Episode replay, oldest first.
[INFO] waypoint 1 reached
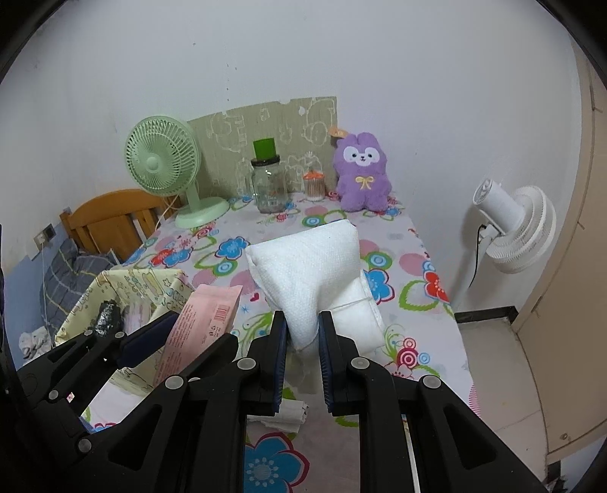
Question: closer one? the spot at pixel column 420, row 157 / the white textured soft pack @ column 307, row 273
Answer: the white textured soft pack @ column 307, row 273

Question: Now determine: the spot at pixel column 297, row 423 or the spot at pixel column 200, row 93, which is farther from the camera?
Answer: Farther: the spot at pixel column 200, row 93

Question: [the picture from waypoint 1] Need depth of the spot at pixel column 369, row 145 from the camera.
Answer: About 536 millimetres.

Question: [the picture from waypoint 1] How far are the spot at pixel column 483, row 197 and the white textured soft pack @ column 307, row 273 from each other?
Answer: They're about 638 millimetres apart.

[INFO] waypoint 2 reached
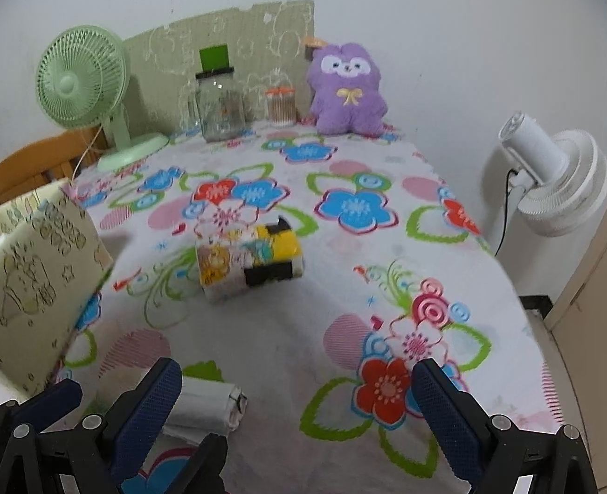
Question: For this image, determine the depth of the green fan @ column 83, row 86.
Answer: The camera is 332 millimetres from the green fan @ column 83, row 86.

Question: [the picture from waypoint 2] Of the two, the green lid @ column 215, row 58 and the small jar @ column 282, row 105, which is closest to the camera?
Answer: That's the green lid.

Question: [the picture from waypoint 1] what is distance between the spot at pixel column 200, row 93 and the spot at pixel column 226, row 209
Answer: About 386 millimetres, straight-line.

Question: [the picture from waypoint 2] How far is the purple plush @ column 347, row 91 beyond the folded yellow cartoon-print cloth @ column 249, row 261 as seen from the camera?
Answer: Just about 259 millimetres.

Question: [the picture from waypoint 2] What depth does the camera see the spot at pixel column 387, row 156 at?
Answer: It's about 398 millimetres away.

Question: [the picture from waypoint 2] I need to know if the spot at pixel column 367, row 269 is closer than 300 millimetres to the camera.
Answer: yep

